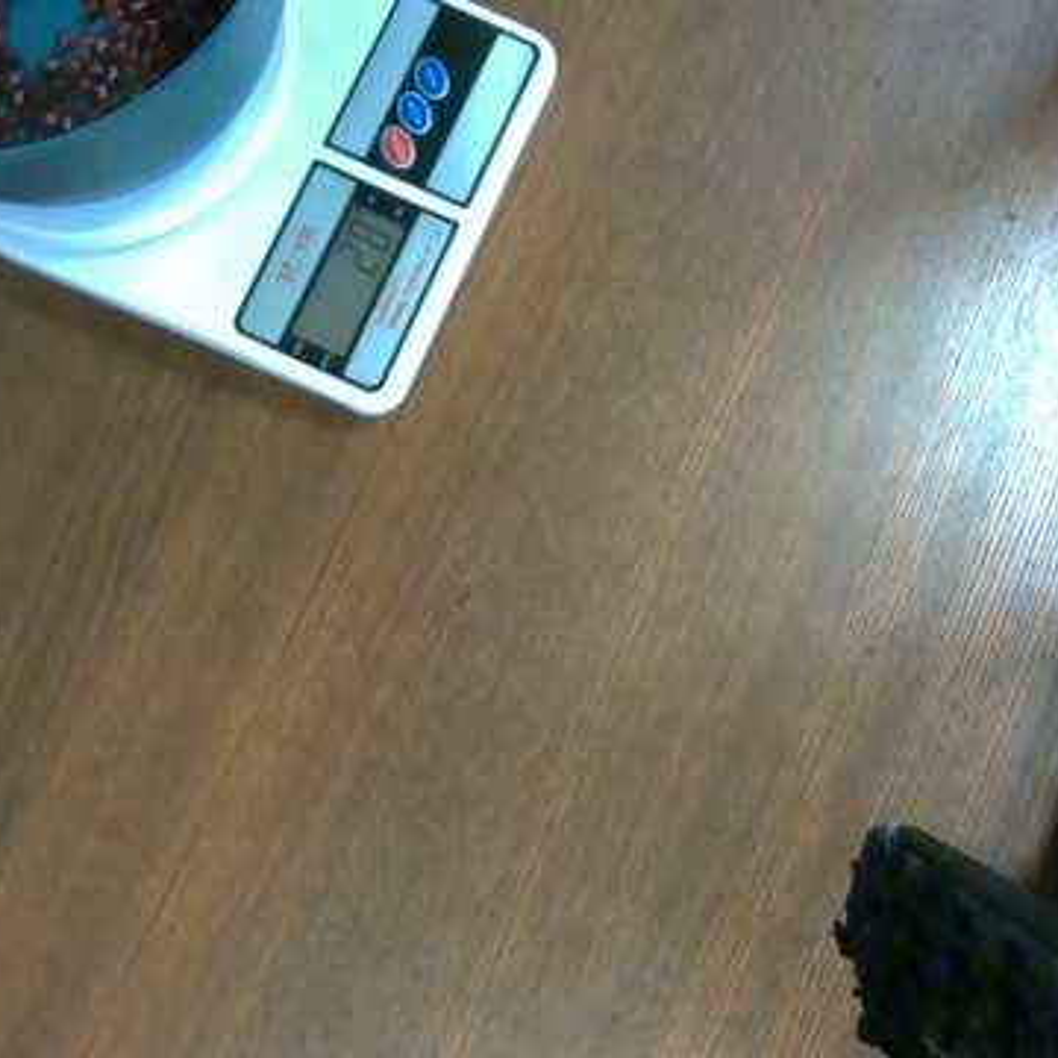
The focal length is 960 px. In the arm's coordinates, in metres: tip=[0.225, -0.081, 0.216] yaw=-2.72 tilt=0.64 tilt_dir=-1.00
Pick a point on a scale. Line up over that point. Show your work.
Scale: pixel (289, 251)
Spot straight below the gripper: (494, 749)
Gap right in the image ≈ -0.070 m
Gap up in the image ≈ 0.169 m
Image right, in the arm's axes = (cos(yaw), sin(yaw)) = (cos(-2.72), sin(-2.72)) = (-0.912, -0.409)
Image up, in the arm's axes = (-sin(yaw), cos(yaw)) = (0.409, -0.912)
Move = gap right × image right + gap up × image up = -0.070 × (-0.912, -0.409) + 0.169 × (0.409, -0.912) = (0.133, -0.125) m
Target = tip + move = (0.225, -0.081) + (0.133, -0.125) = (0.358, -0.206) m
Distance to move = √(0.133² + (-0.125)²) = 0.183 m
Lined up before moving (within 0.02 m)? 0.183 ≥ 0.02, so no
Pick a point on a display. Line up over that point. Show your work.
Display: pixel (368, 245)
Spot straight below the gripper: (494, 749)
Gap right in the image ≈ -0.043 m
Gap up in the image ≈ 0.171 m
Image right, in the arm's axes = (cos(yaw), sin(yaw)) = (cos(-2.72), sin(-2.72)) = (-0.912, -0.409)
Image up, in the arm's axes = (-sin(yaw), cos(yaw)) = (0.409, -0.912)
Move = gap right × image right + gap up × image up = -0.043 × (-0.912, -0.409) + 0.171 × (0.409, -0.912) = (0.109, -0.138) m
Target = tip + move = (0.225, -0.081) + (0.109, -0.138) = (0.334, -0.219) m
Distance to move = √(0.109² + (-0.138)²) = 0.176 m
Lined up before moving (within 0.02 m)? 0.176 ≥ 0.02, so no
